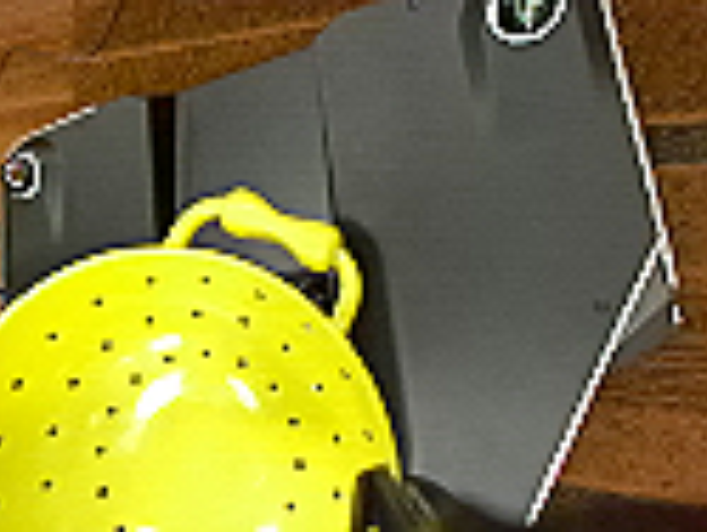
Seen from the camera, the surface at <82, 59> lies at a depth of 77.3cm.
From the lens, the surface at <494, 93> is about 39.7cm away.
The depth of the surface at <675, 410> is 56.8cm.
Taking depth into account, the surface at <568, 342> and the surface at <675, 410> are 30.2cm apart.
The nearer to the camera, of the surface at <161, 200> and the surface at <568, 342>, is the surface at <568, 342>.
